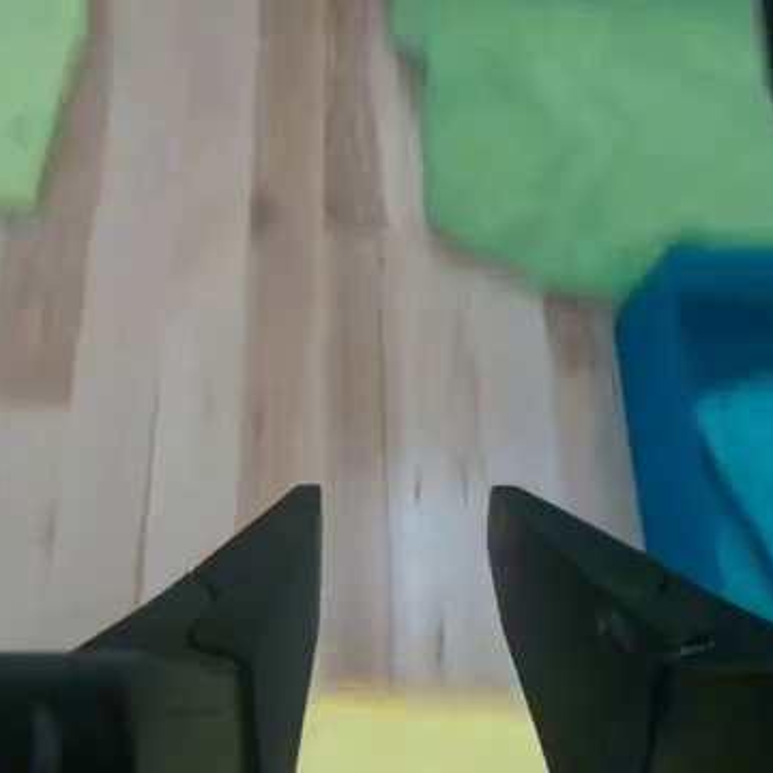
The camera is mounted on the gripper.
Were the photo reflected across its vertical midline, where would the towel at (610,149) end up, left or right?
left
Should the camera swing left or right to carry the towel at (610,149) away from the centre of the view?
left
